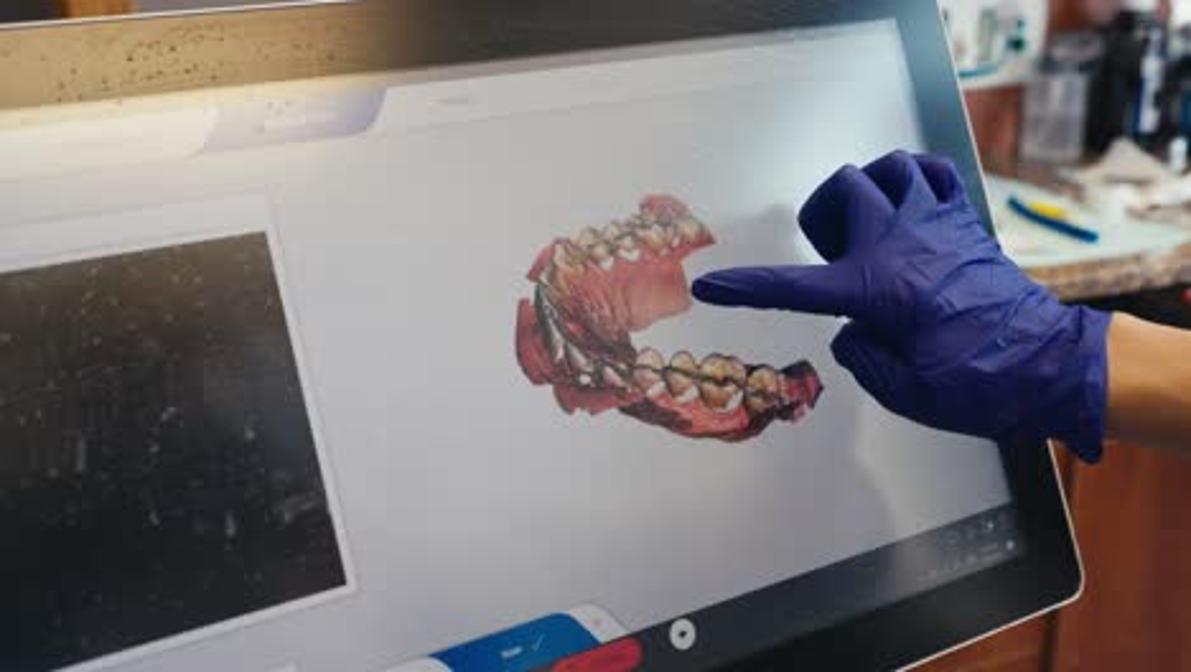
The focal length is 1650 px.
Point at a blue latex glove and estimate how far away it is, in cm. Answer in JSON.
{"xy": [937, 311], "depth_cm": 70.4}
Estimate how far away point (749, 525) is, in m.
0.704
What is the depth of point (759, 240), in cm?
73.3
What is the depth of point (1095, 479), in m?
0.899
